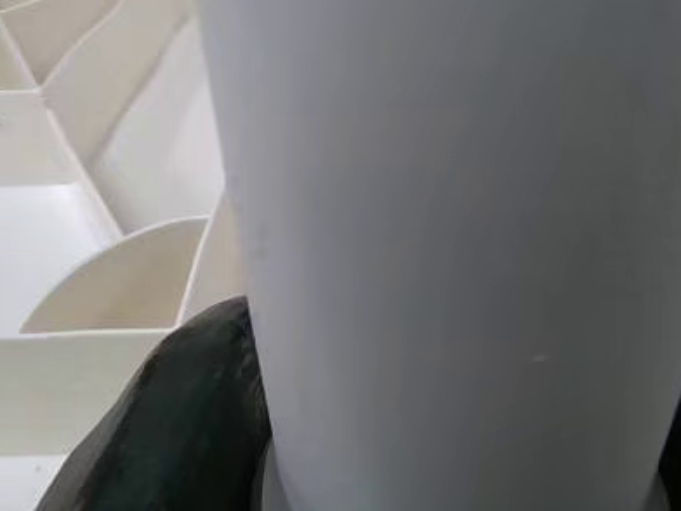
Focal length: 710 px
Q1. Depth of the spot at 555,452 from the viewer (centimetres)?
A1. 5.2 cm

Q2. what is distance of the spot at 251,378 to the camera
In centimetres, please.
A2. 6.9 cm

Q3. delta depth the spot at 92,40 vs the spot at 179,372 (centimetres)?
A3. 21.2 cm

